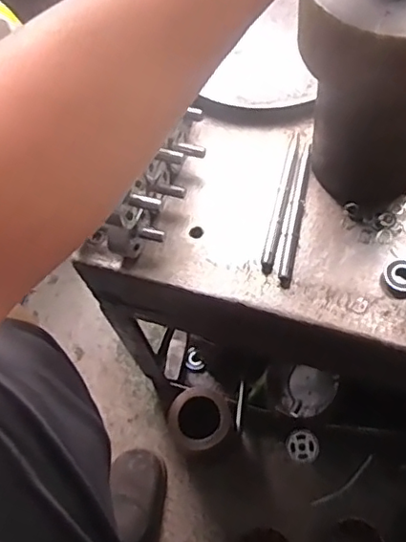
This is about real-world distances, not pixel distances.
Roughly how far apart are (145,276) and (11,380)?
15.8 cm

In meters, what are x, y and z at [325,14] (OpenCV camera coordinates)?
(0.089, -0.186, 0.409)

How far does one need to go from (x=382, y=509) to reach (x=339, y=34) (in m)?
0.701

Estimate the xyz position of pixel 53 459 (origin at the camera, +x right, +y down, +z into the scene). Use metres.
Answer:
(-0.124, 0.159, 0.495)

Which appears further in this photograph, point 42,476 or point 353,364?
point 353,364

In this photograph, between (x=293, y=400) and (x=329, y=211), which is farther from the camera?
(x=293, y=400)

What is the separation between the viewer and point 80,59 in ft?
0.891

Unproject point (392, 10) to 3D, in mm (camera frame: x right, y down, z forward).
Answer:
(136, -187, 399)

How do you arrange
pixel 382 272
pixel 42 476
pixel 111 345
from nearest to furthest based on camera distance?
pixel 42 476 < pixel 382 272 < pixel 111 345

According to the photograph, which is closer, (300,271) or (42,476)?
(42,476)

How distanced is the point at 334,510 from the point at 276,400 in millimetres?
187

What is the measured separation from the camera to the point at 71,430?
52.0 centimetres

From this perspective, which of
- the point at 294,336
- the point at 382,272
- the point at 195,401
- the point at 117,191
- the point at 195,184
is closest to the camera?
the point at 117,191

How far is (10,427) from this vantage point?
0.473 meters

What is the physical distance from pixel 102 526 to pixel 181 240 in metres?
0.276

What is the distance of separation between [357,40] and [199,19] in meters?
0.162

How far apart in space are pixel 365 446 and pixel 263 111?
54.2cm

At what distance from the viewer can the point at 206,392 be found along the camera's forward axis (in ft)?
2.689

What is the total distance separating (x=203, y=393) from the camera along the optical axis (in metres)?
0.818

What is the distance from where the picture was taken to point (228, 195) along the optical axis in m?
0.604

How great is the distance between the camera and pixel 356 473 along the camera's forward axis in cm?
85.9

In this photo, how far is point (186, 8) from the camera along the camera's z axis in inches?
11.34

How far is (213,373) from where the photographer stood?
0.965 meters
